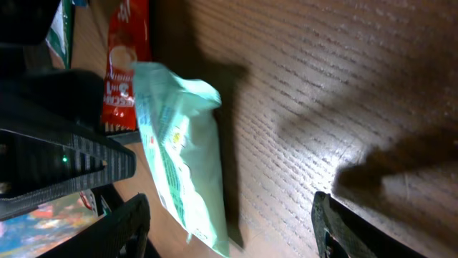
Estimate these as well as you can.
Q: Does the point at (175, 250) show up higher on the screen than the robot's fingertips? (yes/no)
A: no
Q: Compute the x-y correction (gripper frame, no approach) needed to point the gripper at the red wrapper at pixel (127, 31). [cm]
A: 6.8 cm to the left / 6.5 cm up
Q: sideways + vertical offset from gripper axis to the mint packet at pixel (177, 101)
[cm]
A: 2.7 cm to the left / 3.3 cm up
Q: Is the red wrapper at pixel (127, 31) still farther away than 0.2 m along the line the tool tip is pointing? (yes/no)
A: no
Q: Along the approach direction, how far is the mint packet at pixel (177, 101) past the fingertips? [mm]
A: 46 mm
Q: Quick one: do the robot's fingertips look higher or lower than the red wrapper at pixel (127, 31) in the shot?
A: lower
